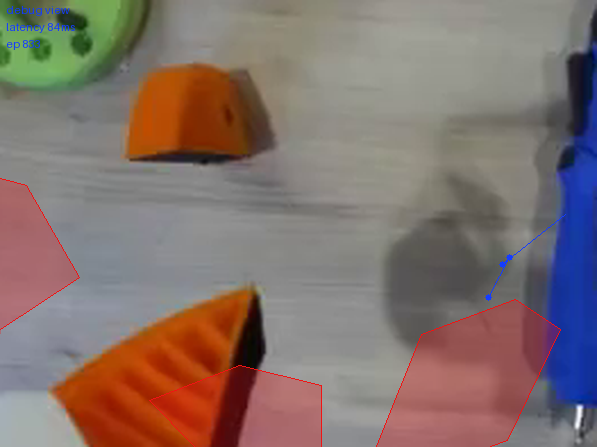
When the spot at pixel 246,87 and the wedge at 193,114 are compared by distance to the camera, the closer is the wedge at 193,114.
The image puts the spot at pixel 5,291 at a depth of 0.436 m.
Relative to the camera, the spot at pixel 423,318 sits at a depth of 0.387 m.
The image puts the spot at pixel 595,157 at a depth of 0.326 m.
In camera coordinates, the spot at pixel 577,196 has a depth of 0.330 m.
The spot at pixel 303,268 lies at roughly 0.399 m from the camera.
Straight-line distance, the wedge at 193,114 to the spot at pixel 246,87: 0.071 m.
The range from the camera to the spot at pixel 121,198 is 0.418 m.
